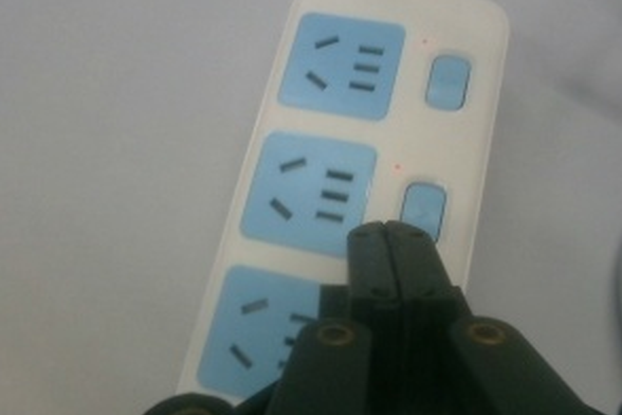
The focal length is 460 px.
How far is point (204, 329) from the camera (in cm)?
12.7
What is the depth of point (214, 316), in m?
0.128
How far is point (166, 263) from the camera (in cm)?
16.3
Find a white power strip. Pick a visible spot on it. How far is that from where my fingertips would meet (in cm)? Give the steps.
Where the fingertips would meet: pixel (380, 255), depth ≈ 11.2 cm
White power strip: pixel (371, 145), depth ≈ 13.6 cm
Ahead = object depth − fingertip depth = 13.6 − 11.2 = 2.4 cm
Right of the fingertips ≈ -0.1 cm
Down from the fingertips ≈ -3.1 cm
Straight-line distance = √(ahead² + right² + down²) = √(2.4² + (-0.1)² + (-3.1)²) = 3.9 cm
